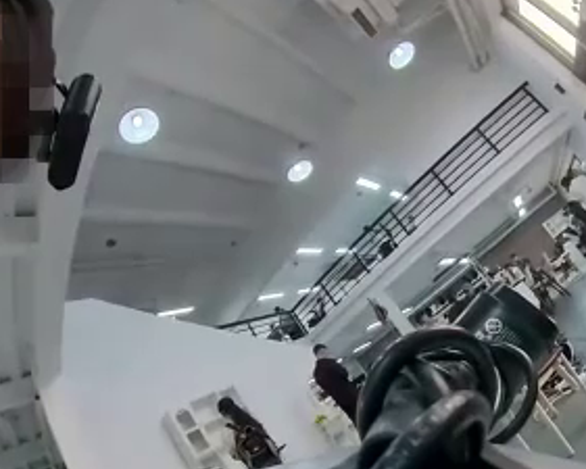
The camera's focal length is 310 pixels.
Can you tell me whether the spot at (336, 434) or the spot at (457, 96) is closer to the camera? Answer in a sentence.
Between the spot at (457, 96) and the spot at (336, 434), the nearer to the camera turns out to be the spot at (336, 434).
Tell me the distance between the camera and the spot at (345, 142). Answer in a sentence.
The range from the camera to the spot at (345, 142) is 600 cm.
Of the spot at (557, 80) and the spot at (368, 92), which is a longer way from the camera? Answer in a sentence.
Of the spot at (557, 80) and the spot at (368, 92), the one with the larger depth is the spot at (368, 92).
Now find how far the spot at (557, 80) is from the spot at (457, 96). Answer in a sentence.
Measured point to point, the spot at (457, 96) and the spot at (557, 80) are 203 cm apart.
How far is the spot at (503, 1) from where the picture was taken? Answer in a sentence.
The photo places the spot at (503, 1) at a depth of 397 cm.
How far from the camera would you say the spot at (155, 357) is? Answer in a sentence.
From where the picture was taken, the spot at (155, 357) is about 383 cm away.
